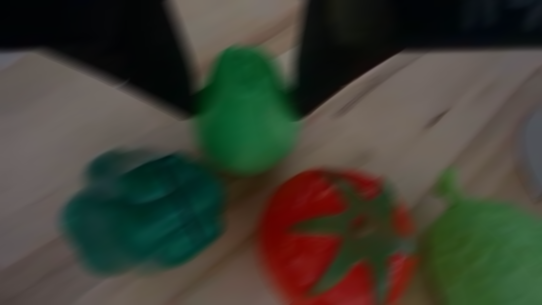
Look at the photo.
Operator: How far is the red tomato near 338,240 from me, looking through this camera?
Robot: 0.080 m
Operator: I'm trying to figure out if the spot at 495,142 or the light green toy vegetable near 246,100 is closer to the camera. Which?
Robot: the light green toy vegetable near 246,100
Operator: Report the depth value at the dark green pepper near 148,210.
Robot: 0.071 m
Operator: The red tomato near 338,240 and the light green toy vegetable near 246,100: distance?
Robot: 0.056 m
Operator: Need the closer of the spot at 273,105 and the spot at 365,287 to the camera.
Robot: the spot at 365,287
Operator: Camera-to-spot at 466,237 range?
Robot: 0.100 m
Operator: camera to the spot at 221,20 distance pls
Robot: 0.176 m
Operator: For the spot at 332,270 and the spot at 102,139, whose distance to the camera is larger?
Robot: the spot at 102,139
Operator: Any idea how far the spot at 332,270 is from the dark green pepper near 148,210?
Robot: 0.053 m
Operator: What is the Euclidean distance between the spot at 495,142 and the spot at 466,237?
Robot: 0.095 m
